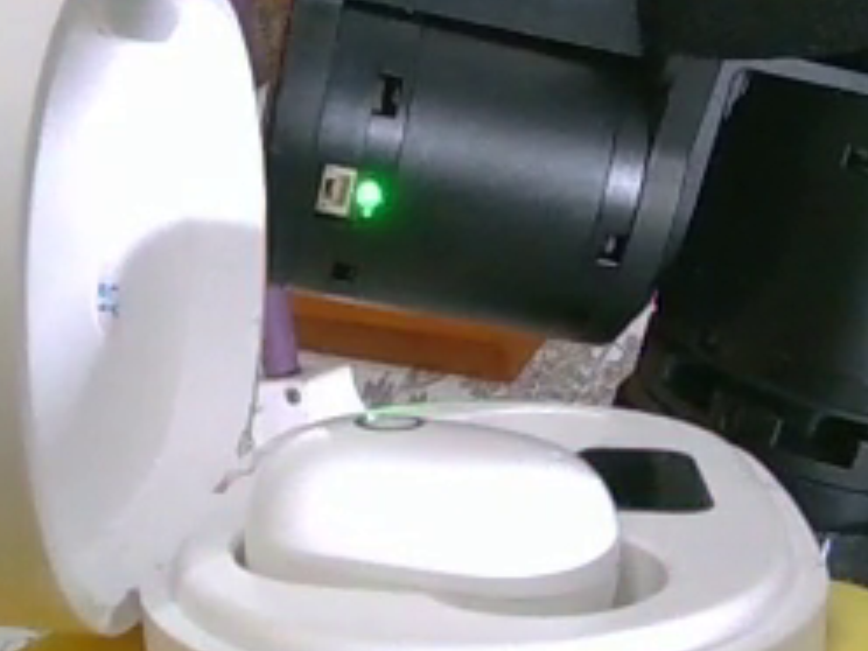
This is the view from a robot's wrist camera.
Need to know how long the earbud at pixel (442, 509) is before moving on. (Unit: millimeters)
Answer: My estimate is 20 mm.
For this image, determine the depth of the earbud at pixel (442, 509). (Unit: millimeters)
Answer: Its depth is about 72 mm.
